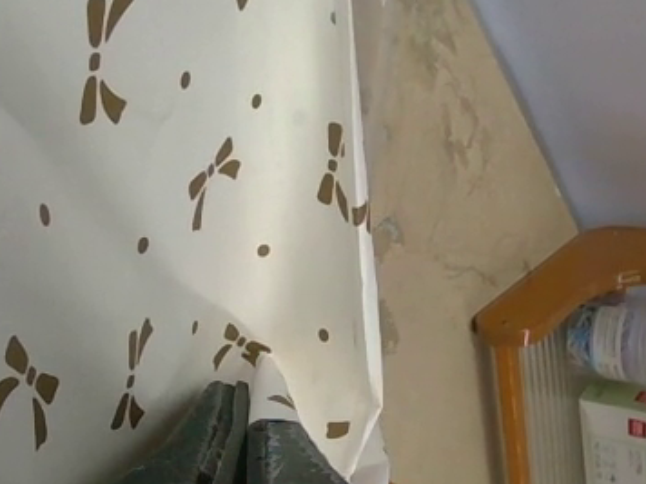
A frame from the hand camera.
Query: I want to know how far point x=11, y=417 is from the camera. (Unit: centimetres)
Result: 11.5 cm
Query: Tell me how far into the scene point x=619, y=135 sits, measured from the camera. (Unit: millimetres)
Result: 514 mm
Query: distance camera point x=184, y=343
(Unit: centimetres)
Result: 13.6 cm
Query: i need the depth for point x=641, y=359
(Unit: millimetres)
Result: 507 mm
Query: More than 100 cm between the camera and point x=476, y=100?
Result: no
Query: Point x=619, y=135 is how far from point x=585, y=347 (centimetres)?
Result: 14.0 cm
